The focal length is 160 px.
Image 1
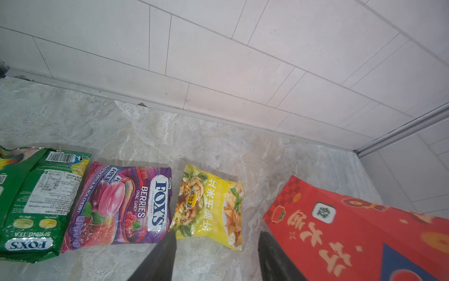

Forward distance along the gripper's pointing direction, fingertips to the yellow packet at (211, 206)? about 162 mm
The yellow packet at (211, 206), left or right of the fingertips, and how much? left 9 mm
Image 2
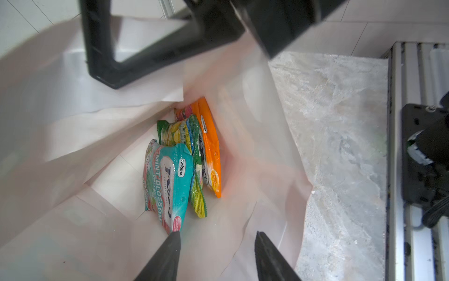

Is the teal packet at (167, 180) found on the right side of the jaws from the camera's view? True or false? false
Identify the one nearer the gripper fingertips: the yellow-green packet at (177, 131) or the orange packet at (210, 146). the orange packet
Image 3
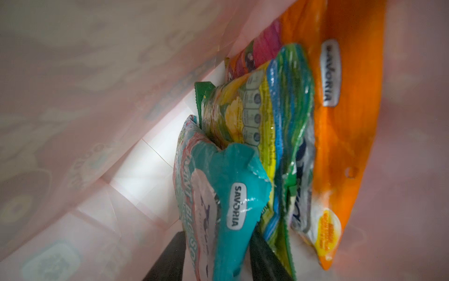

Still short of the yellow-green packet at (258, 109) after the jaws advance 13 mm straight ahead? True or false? true
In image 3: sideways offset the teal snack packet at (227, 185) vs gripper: right 6 mm
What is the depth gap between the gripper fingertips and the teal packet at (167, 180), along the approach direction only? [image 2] about 114 mm
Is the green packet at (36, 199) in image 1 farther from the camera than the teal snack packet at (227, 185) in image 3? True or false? true
